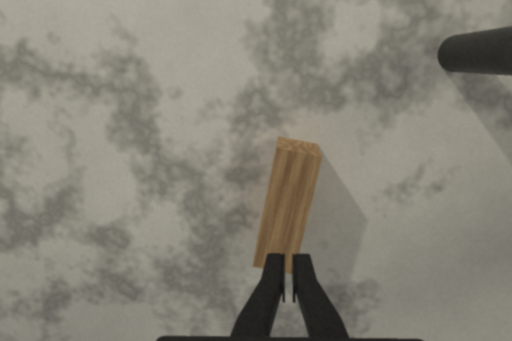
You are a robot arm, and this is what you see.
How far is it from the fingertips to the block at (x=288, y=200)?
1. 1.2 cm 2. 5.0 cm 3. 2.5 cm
2. 5.0 cm
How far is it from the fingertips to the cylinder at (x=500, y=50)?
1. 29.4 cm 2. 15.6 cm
2. 15.6 cm
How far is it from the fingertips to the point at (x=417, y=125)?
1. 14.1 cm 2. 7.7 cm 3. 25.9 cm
1. 14.1 cm
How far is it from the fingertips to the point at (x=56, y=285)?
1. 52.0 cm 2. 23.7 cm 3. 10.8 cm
2. 23.7 cm
